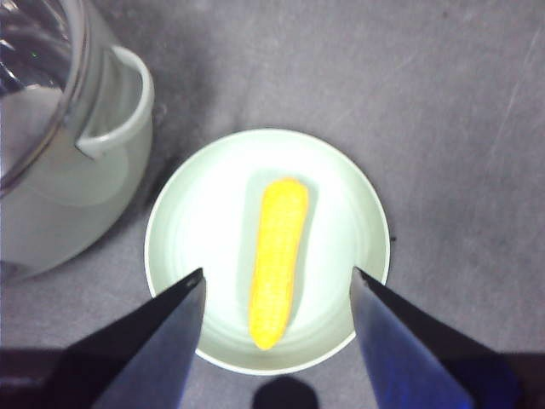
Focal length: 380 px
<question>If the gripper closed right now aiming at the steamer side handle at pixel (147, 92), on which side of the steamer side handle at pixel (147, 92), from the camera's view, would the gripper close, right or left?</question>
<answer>right</answer>
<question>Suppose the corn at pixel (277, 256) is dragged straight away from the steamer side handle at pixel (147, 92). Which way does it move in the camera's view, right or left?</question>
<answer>right</answer>
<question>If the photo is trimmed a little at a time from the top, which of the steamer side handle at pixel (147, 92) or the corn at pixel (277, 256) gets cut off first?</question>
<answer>the steamer side handle</answer>
